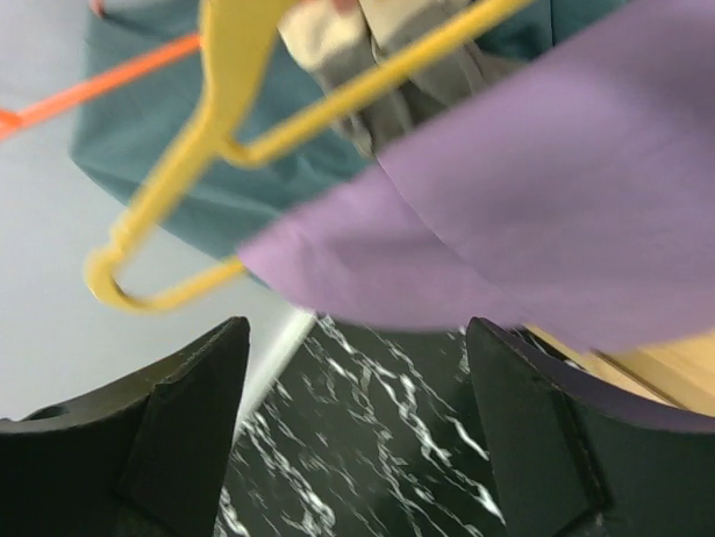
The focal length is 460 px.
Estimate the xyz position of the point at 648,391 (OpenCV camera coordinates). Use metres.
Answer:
(0.263, 0.111, 0.405)

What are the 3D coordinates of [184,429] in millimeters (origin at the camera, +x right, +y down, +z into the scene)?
(-37, 34, 96)

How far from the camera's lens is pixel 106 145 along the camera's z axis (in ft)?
1.139

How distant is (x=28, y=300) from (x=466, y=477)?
49.7 centimetres

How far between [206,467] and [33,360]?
478 mm

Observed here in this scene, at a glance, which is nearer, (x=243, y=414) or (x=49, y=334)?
(x=49, y=334)

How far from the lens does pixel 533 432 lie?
0.309ft

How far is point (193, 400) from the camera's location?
102 millimetres

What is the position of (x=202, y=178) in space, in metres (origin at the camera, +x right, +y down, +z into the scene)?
(-0.134, -0.078, 0.396)

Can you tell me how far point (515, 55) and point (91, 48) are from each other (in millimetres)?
309

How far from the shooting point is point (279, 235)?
226 millimetres

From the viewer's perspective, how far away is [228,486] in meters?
0.739

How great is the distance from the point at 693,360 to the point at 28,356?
65.8 centimetres

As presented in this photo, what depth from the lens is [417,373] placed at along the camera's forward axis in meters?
0.585

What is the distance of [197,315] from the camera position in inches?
22.89

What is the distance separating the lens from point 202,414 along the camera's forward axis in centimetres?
10.7

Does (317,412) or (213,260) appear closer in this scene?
(213,260)

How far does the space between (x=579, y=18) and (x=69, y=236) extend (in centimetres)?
47.7

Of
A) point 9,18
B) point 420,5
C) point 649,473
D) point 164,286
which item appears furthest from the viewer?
point 164,286

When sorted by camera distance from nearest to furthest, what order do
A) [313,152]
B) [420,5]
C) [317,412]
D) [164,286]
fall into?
[420,5]
[313,152]
[164,286]
[317,412]

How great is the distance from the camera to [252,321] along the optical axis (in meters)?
0.655

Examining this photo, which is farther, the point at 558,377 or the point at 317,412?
the point at 317,412

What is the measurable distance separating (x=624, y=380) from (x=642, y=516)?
16.20 inches
